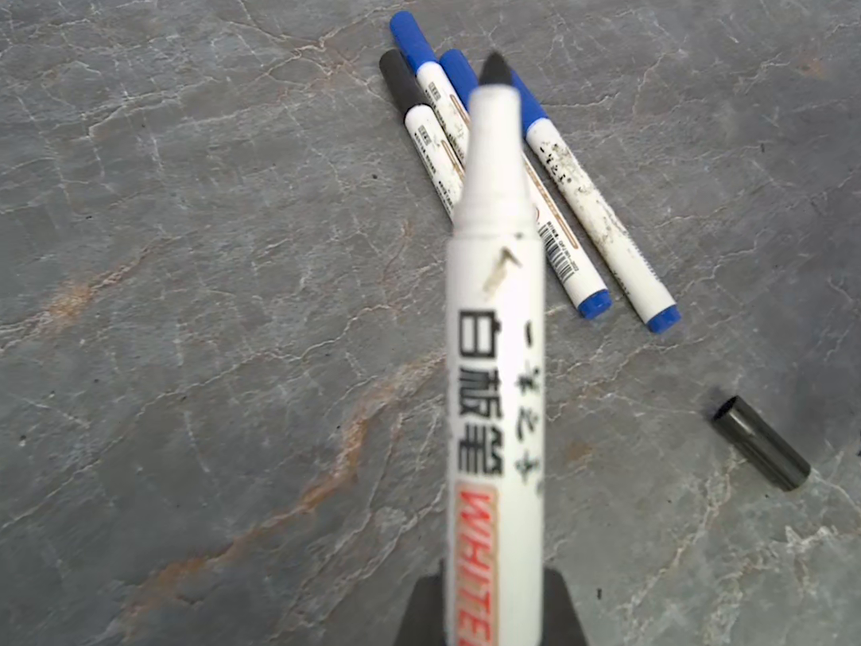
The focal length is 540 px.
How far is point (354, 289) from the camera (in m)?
0.211
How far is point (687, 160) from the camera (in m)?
0.264
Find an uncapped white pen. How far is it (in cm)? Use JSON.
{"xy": [496, 371], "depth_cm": 6.4}
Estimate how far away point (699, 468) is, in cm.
20.0
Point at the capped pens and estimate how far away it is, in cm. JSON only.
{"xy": [599, 222], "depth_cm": 22.6}
